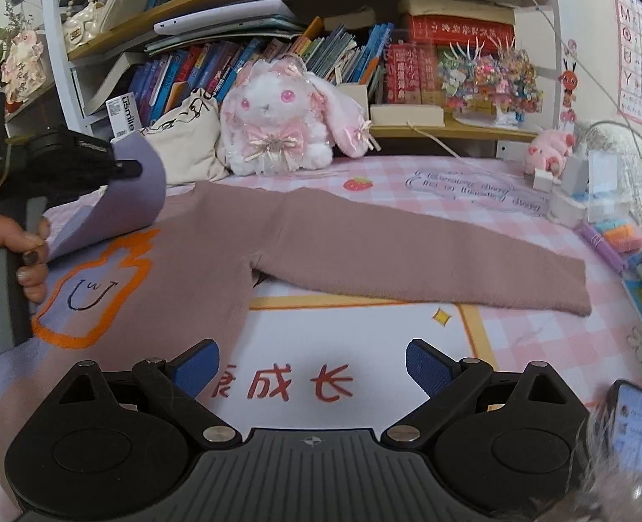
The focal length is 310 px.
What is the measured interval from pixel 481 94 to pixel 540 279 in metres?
0.38

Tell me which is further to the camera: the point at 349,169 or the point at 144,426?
the point at 349,169

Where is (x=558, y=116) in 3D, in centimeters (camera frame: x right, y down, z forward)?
(40.3, -24.6, 37.3)

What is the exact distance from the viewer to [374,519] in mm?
35

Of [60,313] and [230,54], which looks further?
[230,54]

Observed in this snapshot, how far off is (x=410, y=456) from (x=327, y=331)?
0.526 ft

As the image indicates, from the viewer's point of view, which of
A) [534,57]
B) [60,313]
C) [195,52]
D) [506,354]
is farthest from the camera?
[195,52]

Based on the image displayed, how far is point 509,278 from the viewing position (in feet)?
0.72

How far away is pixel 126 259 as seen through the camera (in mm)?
299

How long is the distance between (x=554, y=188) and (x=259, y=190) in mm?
363

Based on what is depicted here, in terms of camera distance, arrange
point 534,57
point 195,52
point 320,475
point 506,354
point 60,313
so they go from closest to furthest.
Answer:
point 320,475, point 506,354, point 60,313, point 534,57, point 195,52

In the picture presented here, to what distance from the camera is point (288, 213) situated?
31.8cm

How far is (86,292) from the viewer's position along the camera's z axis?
260 mm

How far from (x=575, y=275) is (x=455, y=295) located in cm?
12.7

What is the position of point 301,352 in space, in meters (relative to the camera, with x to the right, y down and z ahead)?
(-0.012, 0.059, 0.196)

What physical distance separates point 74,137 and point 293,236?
0.682 feet

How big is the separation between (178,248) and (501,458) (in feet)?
1.04

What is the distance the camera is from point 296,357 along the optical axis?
0.19 meters

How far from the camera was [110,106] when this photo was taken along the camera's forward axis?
455 millimetres

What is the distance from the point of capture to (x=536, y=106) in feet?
1.37

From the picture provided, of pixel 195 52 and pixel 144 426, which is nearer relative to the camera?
pixel 144 426

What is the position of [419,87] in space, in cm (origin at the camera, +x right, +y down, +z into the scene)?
(17.0, -29.6, 46.0)

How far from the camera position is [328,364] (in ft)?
0.61
